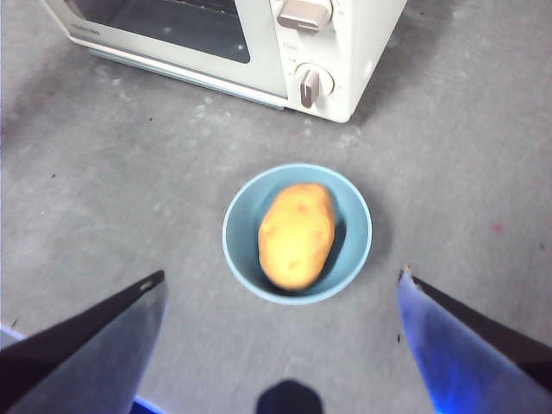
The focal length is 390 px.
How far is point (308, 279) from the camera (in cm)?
31.5
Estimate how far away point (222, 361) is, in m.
0.329
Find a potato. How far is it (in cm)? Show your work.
Location: (297, 226)
Edge pixels: (296, 185), (296, 289)
Size in pixels = 289 - 185 = 104 px
Actual size ≈ 8.8 cm
Distance from the camera = focal length × actual size / size in pixels = 390 × 8.8 / 104 = 33.0 cm
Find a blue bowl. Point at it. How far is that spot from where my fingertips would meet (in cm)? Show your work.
Where the fingertips would meet: pixel (282, 280), depth ≈ 13.4 cm
Blue bowl: pixel (252, 203), depth ≈ 34.6 cm
Forward = object depth - fingertip depth = 34.6 - 13.4 = 21.2 cm
Right of the fingertips ≈ -2.7 cm
Down from the fingertips ≈ -2.8 cm
Straight-line distance = √(forward² + right² + down²) = √(21.2² + (-2.7)² + (-2.8)²) = 21.6 cm
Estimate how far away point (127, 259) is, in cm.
37.8
